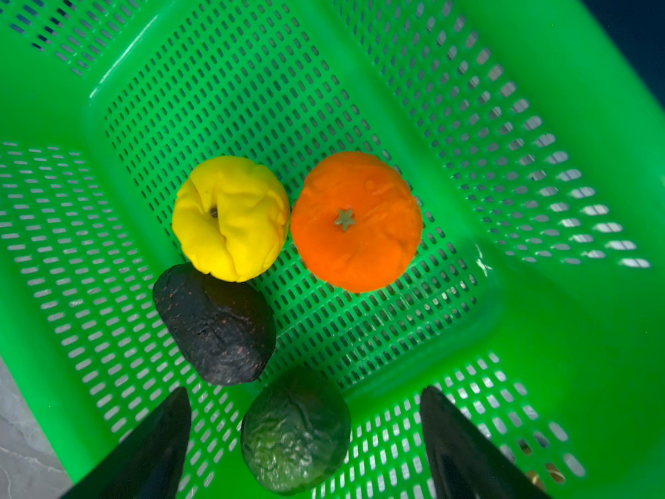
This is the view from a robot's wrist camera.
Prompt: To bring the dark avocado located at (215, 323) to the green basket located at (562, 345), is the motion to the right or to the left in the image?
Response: right

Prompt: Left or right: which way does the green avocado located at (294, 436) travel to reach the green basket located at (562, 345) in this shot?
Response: right

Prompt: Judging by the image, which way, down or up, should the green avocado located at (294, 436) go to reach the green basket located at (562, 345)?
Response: up

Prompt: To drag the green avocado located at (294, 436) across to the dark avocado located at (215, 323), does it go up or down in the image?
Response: up

